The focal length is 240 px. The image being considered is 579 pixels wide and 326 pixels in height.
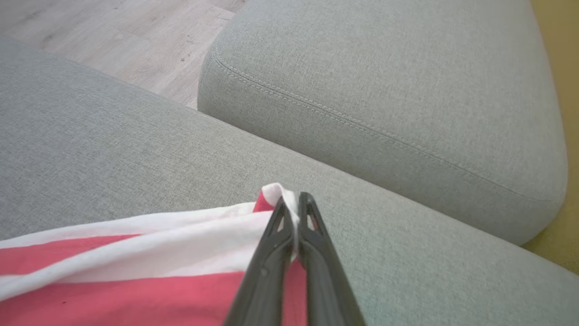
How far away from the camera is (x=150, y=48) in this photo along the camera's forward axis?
0.82 meters

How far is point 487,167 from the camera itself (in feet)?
0.94

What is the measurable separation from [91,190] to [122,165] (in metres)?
0.03

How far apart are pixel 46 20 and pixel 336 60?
1.16 metres

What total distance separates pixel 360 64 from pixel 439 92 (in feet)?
0.36

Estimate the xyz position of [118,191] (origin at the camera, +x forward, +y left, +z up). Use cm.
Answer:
(17.3, 12.7, -2.1)

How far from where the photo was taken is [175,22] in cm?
91.1

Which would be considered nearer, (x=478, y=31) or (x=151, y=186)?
(x=151, y=186)

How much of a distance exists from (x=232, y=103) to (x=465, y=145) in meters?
0.31

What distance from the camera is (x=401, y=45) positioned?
34.1 cm

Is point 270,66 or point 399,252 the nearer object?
point 399,252

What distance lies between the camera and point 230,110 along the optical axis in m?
0.34

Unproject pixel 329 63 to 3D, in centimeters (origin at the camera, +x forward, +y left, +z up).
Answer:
(32.0, -5.3, 13.0)

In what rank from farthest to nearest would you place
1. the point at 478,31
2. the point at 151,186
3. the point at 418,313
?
the point at 478,31 > the point at 151,186 > the point at 418,313

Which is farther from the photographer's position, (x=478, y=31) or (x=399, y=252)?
(x=478, y=31)

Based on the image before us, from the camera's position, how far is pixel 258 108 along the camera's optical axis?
0.33 meters

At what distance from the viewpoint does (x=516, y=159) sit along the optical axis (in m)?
0.29

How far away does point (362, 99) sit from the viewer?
30.5 cm

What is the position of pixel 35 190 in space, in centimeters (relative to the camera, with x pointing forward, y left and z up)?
(16.8, 18.8, -1.9)

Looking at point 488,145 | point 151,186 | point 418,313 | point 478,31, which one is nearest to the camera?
point 418,313

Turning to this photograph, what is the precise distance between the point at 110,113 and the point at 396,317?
0.28 meters

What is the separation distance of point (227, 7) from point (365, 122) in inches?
38.12

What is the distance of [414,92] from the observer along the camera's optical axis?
0.31 m
